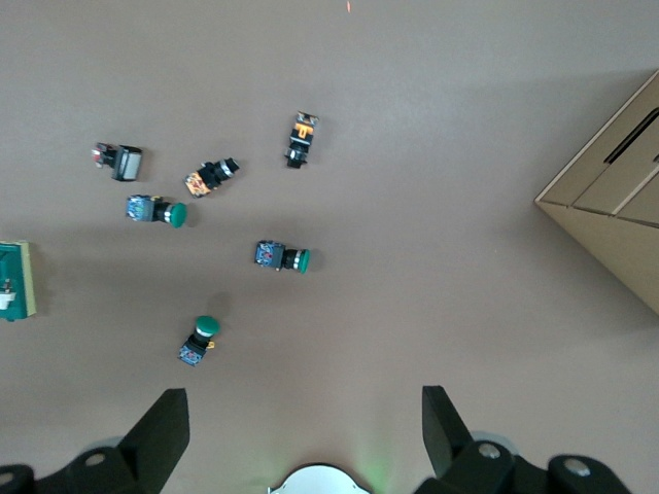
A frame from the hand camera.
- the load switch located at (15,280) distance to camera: 0.60 meters
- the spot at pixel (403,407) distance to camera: 0.68 meters
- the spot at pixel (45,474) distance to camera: 0.72 meters
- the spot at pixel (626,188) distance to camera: 0.44 meters
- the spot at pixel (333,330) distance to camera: 0.65 meters
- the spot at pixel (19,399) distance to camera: 0.69 meters
